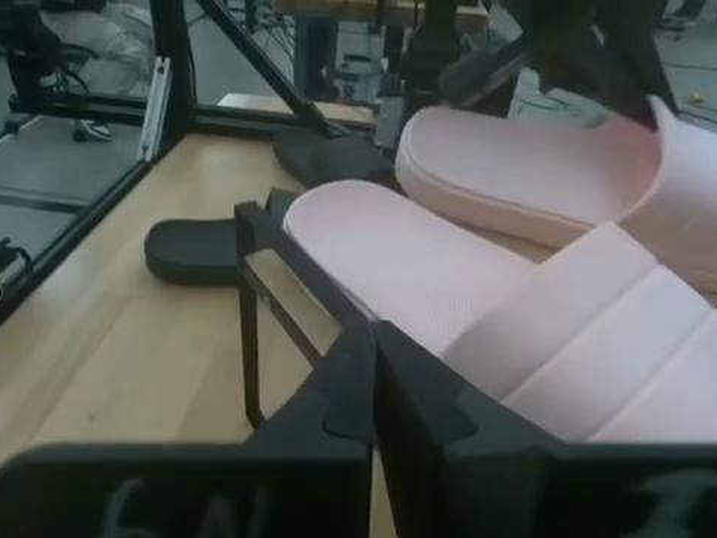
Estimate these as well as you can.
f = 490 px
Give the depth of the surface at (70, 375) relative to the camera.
About 36.2 centimetres

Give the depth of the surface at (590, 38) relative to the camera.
About 29.3 centimetres

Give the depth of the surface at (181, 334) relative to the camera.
About 40.8 centimetres

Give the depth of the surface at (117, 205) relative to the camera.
About 56.0 centimetres

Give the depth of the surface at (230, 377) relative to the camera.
About 37.8 centimetres

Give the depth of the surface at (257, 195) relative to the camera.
About 60.1 centimetres

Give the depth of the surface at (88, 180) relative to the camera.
About 201.0 centimetres

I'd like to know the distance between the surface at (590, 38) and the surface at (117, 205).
About 50.3 centimetres

